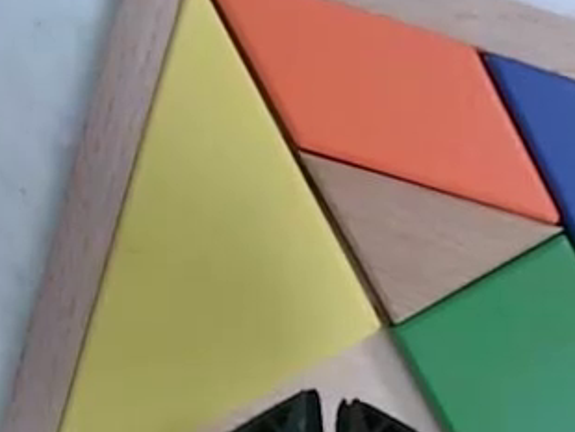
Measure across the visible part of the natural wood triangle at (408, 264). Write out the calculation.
Actual size ~ 2.4 cm
Edge pixels: (393, 317), (431, 189)
Size in the image = sqrt((431 - 393)**2 + (317 - 189)**2) = 134 px
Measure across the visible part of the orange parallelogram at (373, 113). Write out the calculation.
Actual size ~ 2.7 cm
Edge pixels: (356, 168), (403, 24)
Size in the image = sqrt((403 - 356)**2 + (168 - 24)**2) = 151 px
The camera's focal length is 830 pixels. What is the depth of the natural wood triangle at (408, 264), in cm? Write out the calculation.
Distance = focal length * actual size / size in the image = 830 * 2.4 / 134 = 14.9 cm
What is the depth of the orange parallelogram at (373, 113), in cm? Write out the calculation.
Distance = focal length * actual size / size in the image = 830 * 2.7 / 151 = 14.8 cm
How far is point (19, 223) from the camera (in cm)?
15.6
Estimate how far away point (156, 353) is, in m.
0.155
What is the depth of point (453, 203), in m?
0.153
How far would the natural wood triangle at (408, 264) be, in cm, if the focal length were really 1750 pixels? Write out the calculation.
Distance = focal length * actual size / size in the image = 1750 * 2.4 / 134 = 31.3 cm
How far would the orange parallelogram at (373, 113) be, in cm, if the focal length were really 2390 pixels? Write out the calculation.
Distance = focal length * actual size / size in the image = 2390 * 2.7 / 151 = 42.7 cm
